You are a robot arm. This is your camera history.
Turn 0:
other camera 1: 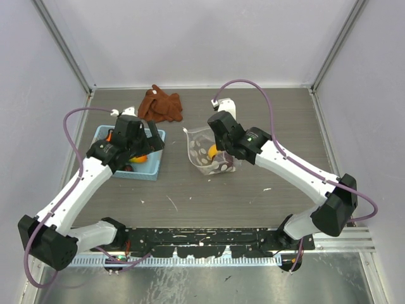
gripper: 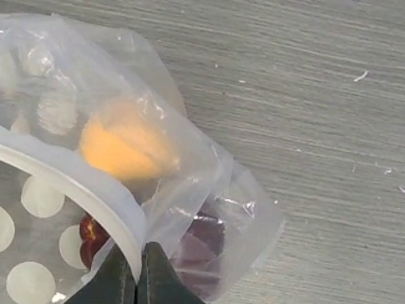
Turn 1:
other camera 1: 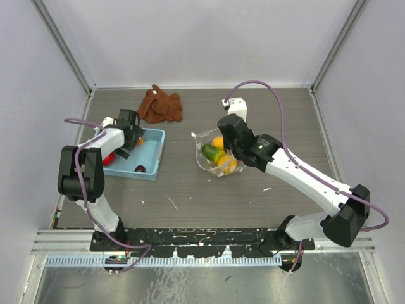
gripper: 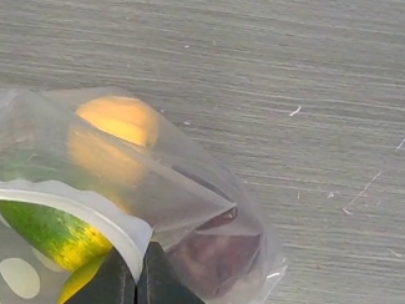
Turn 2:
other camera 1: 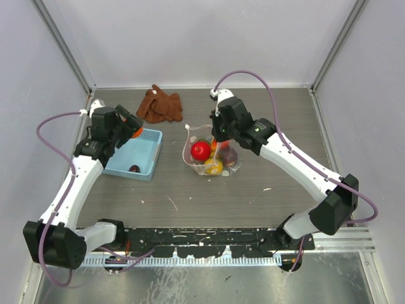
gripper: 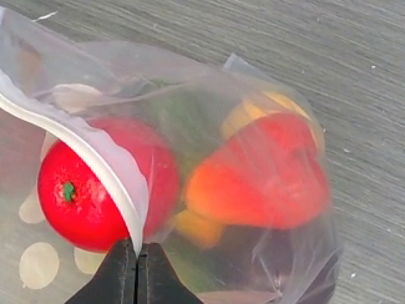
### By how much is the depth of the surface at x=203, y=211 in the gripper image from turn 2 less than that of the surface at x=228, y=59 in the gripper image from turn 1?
12.1cm

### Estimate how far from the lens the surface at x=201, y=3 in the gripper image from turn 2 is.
approximately 38.6cm

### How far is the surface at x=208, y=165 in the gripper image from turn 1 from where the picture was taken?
approximately 38.2cm

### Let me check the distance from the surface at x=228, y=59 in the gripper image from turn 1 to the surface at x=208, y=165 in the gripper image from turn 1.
approximately 9.1cm

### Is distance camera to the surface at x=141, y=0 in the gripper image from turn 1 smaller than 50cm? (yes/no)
yes

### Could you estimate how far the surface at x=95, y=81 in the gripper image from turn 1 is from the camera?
approximately 38.8cm

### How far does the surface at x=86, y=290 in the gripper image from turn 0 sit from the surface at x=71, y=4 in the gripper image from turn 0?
approximately 29.7cm

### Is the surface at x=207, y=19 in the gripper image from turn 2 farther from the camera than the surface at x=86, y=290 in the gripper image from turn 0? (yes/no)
yes

